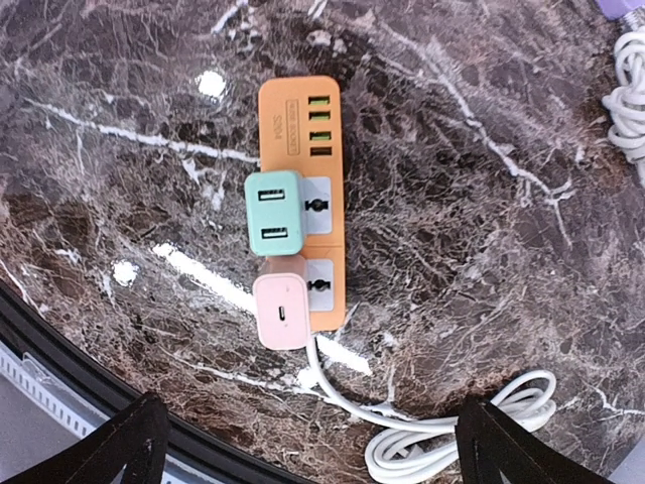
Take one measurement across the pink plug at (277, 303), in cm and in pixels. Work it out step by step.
Physical size ~ 2.6 cm
Opposite edges: (257, 305), (307, 301)
Size in pixels = sqrt((307 - 257)**2 + (305 - 301)**2) = 50 px
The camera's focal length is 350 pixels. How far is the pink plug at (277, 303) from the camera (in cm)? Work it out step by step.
Depth = focal length * physical size / size in pixels = 350 * 2.6 / 50 = 18.2 cm
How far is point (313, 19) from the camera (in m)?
0.210
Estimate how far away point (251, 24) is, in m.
0.212
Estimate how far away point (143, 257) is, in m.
0.246
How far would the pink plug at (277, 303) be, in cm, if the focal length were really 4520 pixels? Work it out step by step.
Depth = focal length * physical size / size in pixels = 4520 * 2.6 / 50 = 235.0 cm
